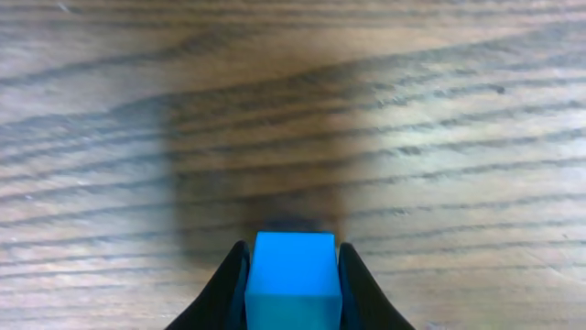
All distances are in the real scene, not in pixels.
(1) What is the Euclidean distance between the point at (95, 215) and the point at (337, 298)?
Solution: The distance is about 8.2 centimeters.
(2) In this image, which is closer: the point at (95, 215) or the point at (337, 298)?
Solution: That's the point at (337, 298).
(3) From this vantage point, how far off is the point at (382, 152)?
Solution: About 8.7 centimeters.
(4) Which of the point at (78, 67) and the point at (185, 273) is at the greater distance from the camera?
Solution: I'd go with the point at (185, 273).
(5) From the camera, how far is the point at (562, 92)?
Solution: 7.9 centimeters or so.
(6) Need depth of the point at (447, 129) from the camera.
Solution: It's 8.4 centimeters away.
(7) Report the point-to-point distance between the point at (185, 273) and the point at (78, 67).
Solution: About 7.3 centimeters, straight-line.
